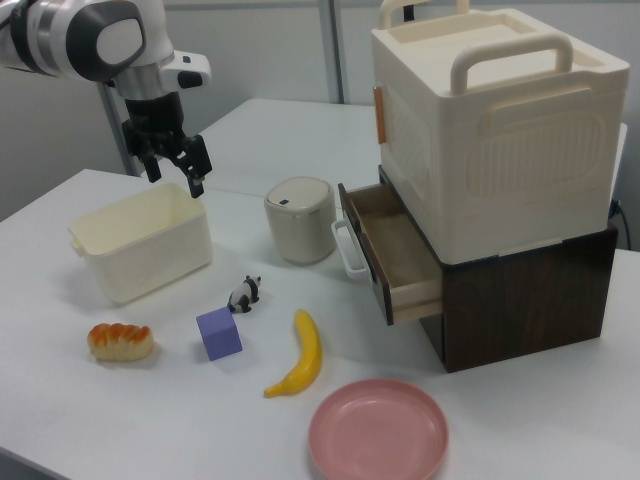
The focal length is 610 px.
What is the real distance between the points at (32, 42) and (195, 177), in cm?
28.3
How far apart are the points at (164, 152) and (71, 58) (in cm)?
22.2
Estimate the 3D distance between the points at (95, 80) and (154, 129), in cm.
13.8
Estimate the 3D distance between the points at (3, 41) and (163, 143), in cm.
24.0
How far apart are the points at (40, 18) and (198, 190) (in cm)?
31.8
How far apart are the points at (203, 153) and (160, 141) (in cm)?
6.8
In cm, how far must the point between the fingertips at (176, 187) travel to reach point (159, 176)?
4.5
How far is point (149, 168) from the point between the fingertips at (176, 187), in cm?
5.2
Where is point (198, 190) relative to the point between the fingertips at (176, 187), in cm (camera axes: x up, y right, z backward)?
-0.8, 4.3, 3.9
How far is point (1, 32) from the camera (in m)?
0.716
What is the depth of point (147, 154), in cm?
92.4
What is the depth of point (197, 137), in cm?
87.1
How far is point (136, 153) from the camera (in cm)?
95.1
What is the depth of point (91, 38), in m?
0.686
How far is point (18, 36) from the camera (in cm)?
71.0
